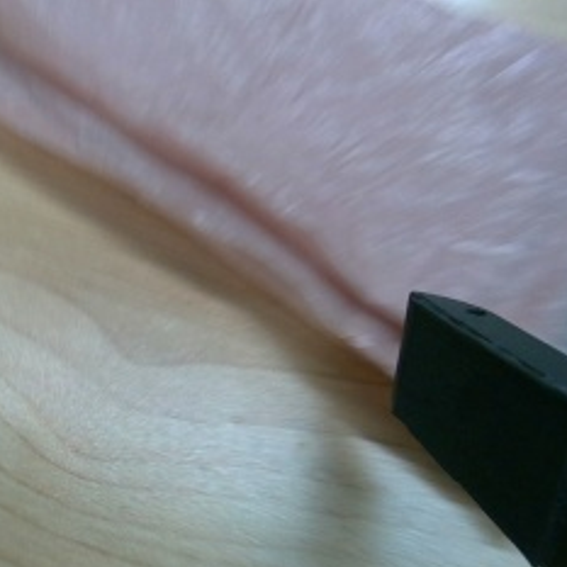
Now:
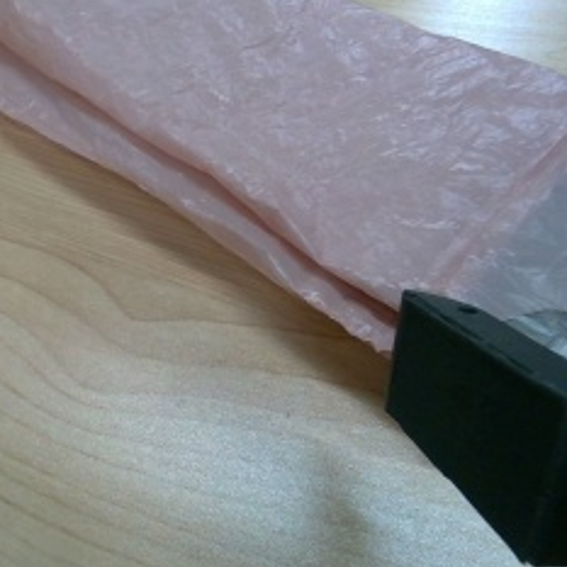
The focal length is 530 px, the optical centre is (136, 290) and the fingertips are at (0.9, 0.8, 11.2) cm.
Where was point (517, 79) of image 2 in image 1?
[564, 69]
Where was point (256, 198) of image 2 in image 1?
[286, 217]
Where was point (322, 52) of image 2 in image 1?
[339, 39]
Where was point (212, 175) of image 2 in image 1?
[230, 187]
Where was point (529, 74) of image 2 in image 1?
out of view
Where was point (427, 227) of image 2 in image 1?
[487, 253]
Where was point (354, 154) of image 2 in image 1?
[390, 158]
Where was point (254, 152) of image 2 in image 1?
[275, 155]
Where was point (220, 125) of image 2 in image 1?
[232, 121]
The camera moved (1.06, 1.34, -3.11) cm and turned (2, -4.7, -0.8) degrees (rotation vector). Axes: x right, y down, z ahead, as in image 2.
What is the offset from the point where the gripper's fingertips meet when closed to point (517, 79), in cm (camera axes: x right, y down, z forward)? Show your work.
In image 1: (564, 69)
Lens distortion: small
Without the rotation = (564, 69) rotated by (-2, 4.7, 0.8) degrees = (637, 82)
Disparity in x = 637 - 517 = 120 px
Pixels from centre = 637 - 136 = 501 px
Depth = (focal length * move right - pixels from centre * move ahead) / disparity = (530 * 1.06 - 501 * (-3.11)) / 120 = (561.8 - (-1558.11)) / 120 = 2119.91 / 120 = 17.7 cm
Right of the camera ~ 12.9 cm
Down from the camera ~ -7.1 cm
Offset = (right, down, depth) - fingertips = (12.9, -7.1, 17.7) - (0.9, 0.8, 11.2) = (12.0, -7.9, 6.5) cm
Is that point where the fingertips would close? no
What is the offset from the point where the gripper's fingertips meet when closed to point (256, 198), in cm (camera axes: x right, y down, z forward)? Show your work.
In image 1: (286, 217)
Lens distortion: small
Without the rotation = (286, 217) rotated by (-2, 4.7, 0.8) degrees = (334, 237)
Disparity in x = 334 - 256 = 78 px
Pixels from centre = 334 - 136 = 198 px
Depth = (focal length * move right - pixels from centre * move ahead) / disparity = (530 * 1.06 - 198 * (-3.11)) / 78 = (561.8 - (-615.78)) / 78 = 1177.58 / 78 = 15.1 cm
Right of the camera = (x - centre x) * depth / focal length = (256 - 136) * 15.1 / 530 = 3.4 cm
Down from the camera = (y - centre y) * depth / focal length = (198 - 290) * 15.1 / 530 = -2.6 cm
Offset = (right, down, depth) - fingertips = (3.4, -2.6, 15.1) - (0.9, 0.8, 11.2) = (2.5, -3.4, 3.9) cm
Is that point where the fingertips would close? no
